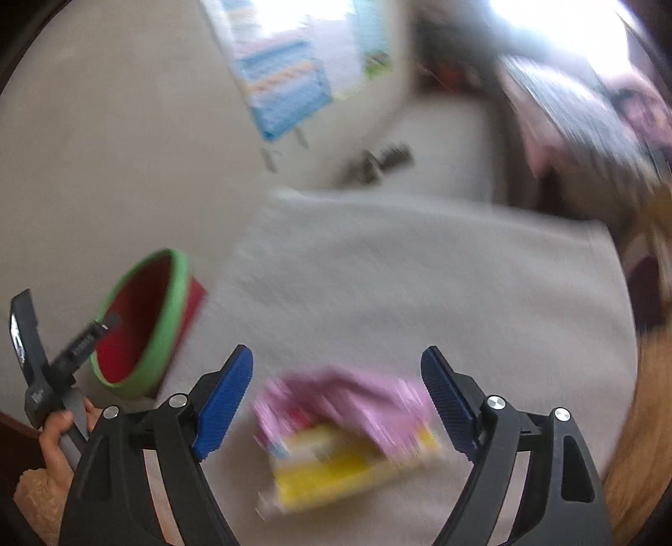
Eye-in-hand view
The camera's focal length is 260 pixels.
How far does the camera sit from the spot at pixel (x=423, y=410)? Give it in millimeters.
149 millimeters
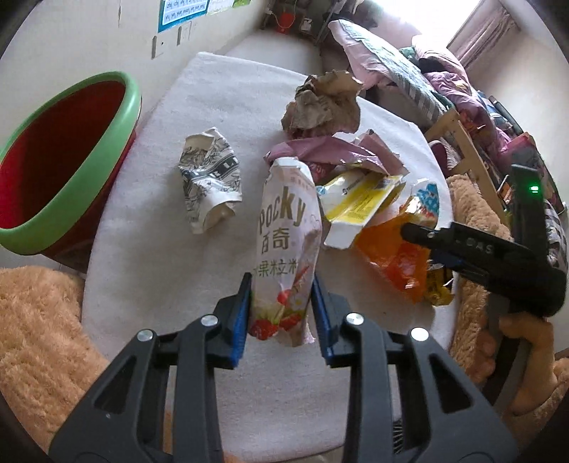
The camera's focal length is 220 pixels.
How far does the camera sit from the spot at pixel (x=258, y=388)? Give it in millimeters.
128 millimeters
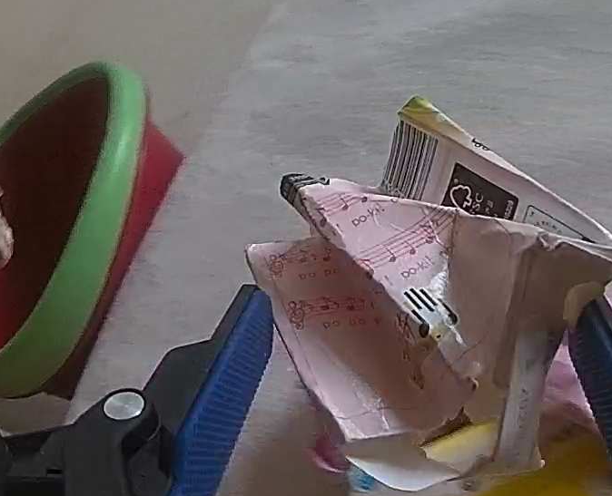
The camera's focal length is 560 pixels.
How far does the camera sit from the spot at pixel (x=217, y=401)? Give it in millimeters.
93 millimeters
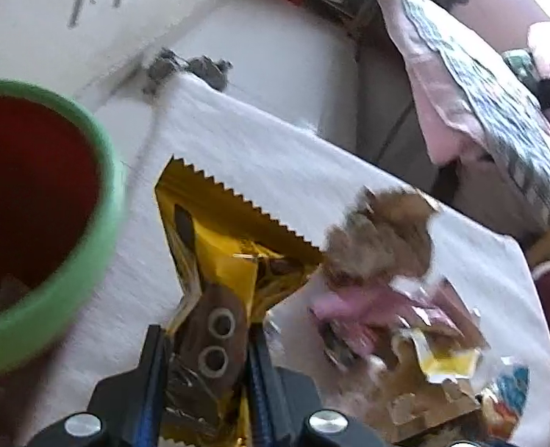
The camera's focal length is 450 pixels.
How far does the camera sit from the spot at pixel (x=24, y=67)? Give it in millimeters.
616 millimeters
